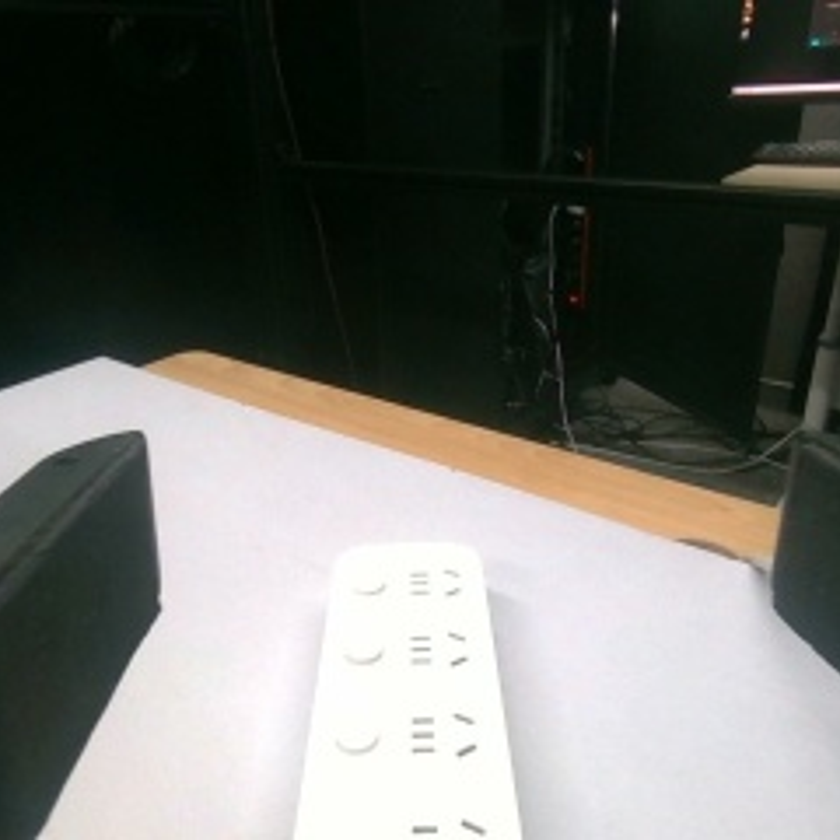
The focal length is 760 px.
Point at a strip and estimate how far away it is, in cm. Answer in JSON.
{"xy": [397, 719], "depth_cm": 26.6}
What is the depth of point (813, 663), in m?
0.33
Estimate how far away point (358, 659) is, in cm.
29.2
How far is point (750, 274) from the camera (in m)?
1.69
